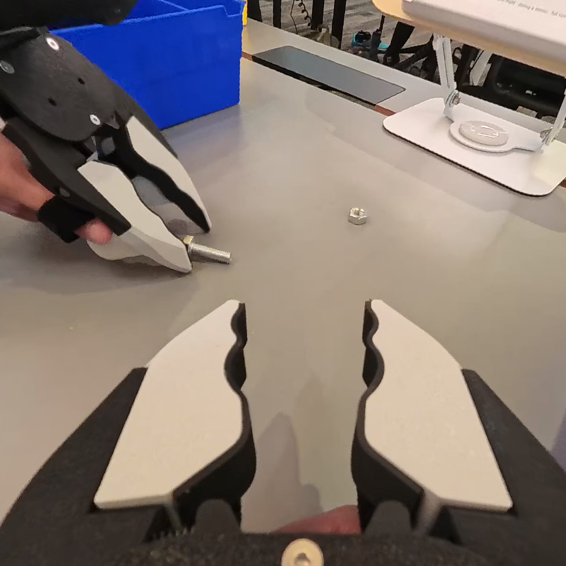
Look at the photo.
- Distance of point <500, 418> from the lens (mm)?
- Roughly 70 mm from the viewpoint.
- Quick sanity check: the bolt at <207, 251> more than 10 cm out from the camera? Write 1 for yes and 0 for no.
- 1
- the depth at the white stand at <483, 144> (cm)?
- Its depth is about 43.4 cm.
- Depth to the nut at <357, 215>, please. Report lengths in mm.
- Depth: 336 mm.
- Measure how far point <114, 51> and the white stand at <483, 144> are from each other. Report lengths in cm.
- Approximately 41.5 cm.
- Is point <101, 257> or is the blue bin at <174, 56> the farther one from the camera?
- The farther one is the blue bin at <174, 56>.
